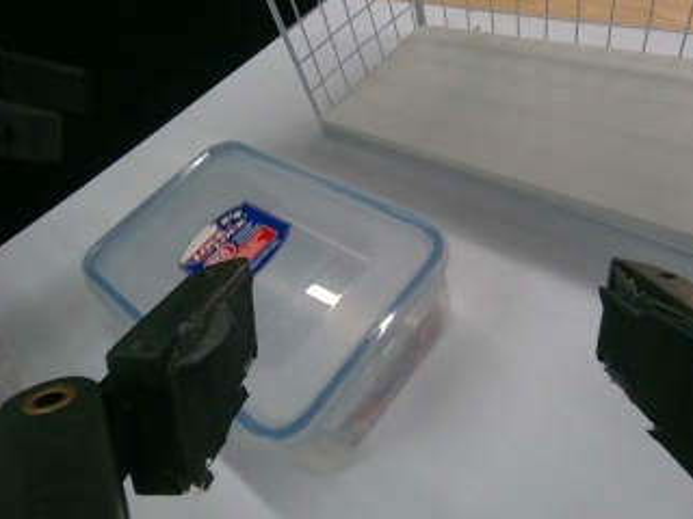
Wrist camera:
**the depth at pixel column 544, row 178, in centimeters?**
28.5 cm

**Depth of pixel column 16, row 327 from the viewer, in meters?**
0.373 m

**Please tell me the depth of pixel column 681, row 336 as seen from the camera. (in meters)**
0.068 m

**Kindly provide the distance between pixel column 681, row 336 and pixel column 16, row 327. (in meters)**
0.427 m

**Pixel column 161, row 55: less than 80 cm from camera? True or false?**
false

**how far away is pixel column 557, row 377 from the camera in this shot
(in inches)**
8.9 in

